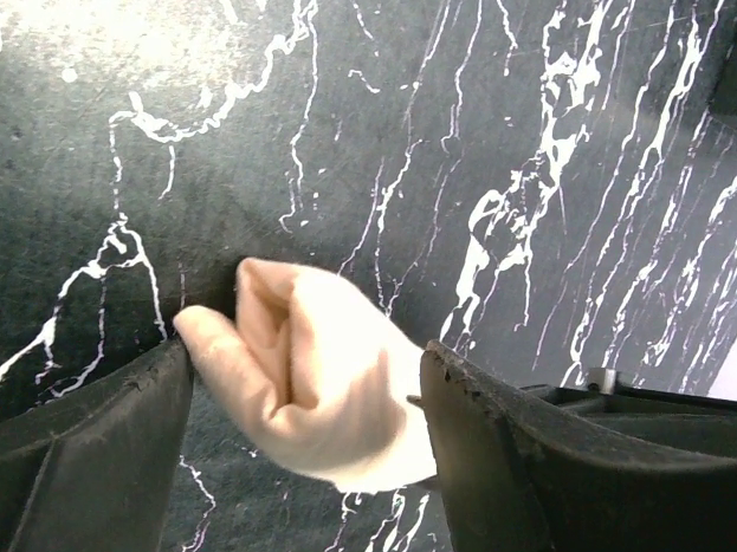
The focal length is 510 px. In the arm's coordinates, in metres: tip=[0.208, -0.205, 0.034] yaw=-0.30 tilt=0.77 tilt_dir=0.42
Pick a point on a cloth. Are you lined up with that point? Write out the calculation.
Cloth: pixel (305, 367)
Going straight down, the gripper lands at: (304, 349)
Offset right in the image ~ -0.010 m
Offset up in the image ~ 0.004 m
Image right, in the arm's axes = (cos(yaw), sin(yaw)) = (cos(-0.30), sin(-0.30)) = (0.955, -0.296)
Image up, in the arm's axes = (-sin(yaw), cos(yaw)) = (0.296, 0.955)
Move = offset right * image right + offset up * image up = -0.010 * (0.955, -0.296) + 0.004 * (0.296, 0.955) = (-0.008, 0.007) m
New position = tip + move = (0.208, -0.205) + (-0.008, 0.007) = (0.200, -0.198) m
Length of the move = sqrt((-0.008)**2 + 0.007**2) = 0.011 m
Lined up (within 0.02 m)? 0.011 < 0.02, so yes
